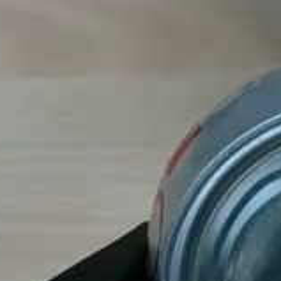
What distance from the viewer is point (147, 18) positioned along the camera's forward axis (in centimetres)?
23.5

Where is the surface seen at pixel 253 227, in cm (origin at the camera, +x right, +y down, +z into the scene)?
(1.6, 1.2, 7.9)

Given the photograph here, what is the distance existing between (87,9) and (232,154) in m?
0.177

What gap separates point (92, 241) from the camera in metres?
0.242

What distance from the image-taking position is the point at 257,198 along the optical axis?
7.8cm

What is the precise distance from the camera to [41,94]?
250 mm

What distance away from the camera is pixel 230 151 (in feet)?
0.260

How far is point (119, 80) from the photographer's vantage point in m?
0.239

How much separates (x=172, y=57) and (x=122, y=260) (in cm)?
15.1

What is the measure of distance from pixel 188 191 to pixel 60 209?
171 millimetres

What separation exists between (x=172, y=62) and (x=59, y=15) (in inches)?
2.03

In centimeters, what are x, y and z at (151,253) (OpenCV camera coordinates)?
(0.2, 1.8, 9.2)

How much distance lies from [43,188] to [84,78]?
4.8 cm

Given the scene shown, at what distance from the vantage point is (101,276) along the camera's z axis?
0.278 feet

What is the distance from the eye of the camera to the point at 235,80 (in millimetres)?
221

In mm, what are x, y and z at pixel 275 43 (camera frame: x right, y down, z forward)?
(51, -38, 216)

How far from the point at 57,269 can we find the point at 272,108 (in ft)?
0.605

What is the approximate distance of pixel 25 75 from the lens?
25.3 cm
